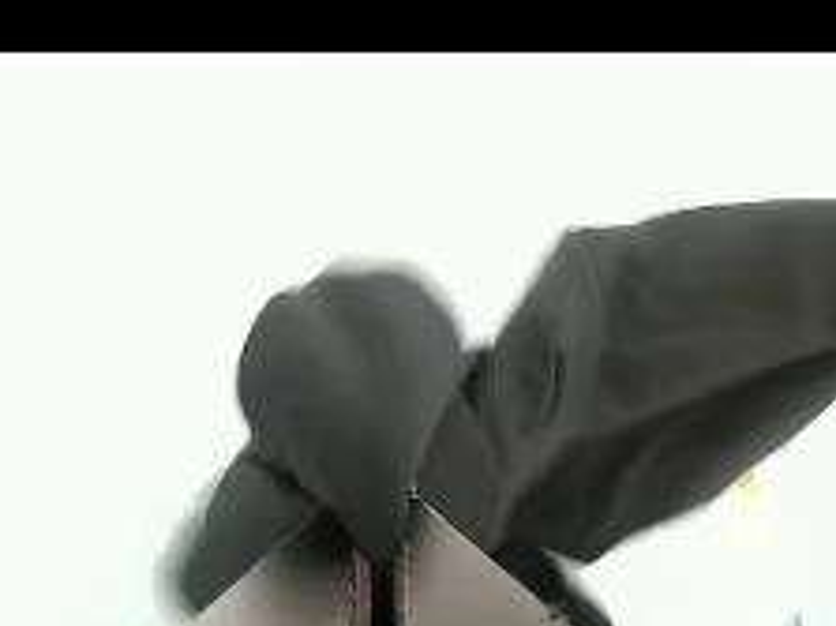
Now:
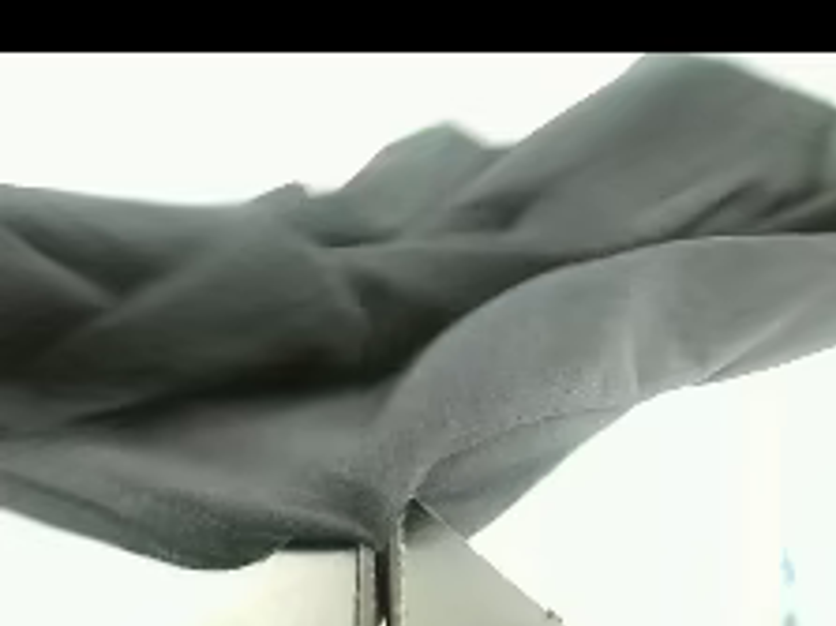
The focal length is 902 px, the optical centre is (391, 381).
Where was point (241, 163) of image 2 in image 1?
[331, 229]
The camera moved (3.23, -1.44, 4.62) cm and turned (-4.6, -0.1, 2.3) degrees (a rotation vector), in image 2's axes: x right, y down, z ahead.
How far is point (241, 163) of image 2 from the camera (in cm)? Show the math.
In image 1: (331, 229)
Lens distortion: small
Corrected for the turn = (331, 229) rotated by (4.6, 0.1, -2.3) degrees = (324, 156)
Parallax in x = 324 - 241 = 83 px
Pixels from centre = 324 - 391 = -67 px
Depth = (focal length * move right - pixels from centre * move ahead) / parallax = (902 * 3.23 - (-67) * 4.62) / 83 = (2913.46 - (-309.54)) / 83 = 3223 / 83 = 38.8 cm
